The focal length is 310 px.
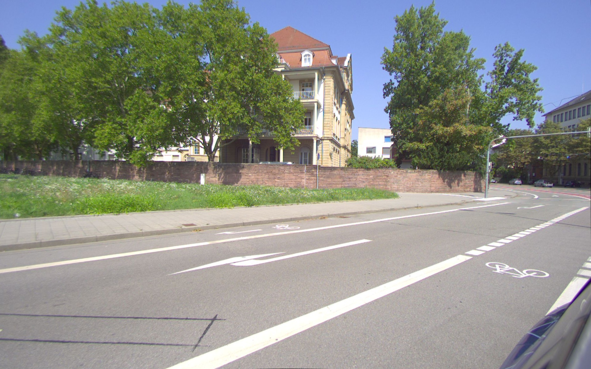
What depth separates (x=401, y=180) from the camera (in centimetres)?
2999

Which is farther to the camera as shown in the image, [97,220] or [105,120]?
[105,120]

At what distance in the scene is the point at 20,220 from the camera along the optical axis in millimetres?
8261

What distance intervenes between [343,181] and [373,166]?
327cm

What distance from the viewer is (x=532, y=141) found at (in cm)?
7522

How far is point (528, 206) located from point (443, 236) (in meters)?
13.9

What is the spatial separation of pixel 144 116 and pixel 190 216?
854 inches

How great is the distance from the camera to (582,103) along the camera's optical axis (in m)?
72.7

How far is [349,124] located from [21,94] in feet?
164

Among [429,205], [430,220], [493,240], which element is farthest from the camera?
[429,205]

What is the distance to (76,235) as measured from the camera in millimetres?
7000

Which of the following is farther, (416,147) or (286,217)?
(416,147)

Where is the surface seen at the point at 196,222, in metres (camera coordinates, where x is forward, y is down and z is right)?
(9.17, 1.21, -2.86)

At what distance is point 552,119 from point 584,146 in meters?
20.8

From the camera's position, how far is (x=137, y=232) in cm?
773

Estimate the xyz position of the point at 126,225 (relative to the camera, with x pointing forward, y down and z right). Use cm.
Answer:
(832, 116, -449)

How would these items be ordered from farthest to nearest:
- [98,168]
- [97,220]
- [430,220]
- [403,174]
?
[98,168]
[403,174]
[430,220]
[97,220]

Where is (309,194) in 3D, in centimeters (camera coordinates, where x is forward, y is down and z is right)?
(1785, 73, 106)

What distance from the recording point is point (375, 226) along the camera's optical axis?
9.76m

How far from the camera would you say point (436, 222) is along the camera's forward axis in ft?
35.1

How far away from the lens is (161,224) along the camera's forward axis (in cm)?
862

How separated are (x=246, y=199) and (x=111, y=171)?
30.2 meters
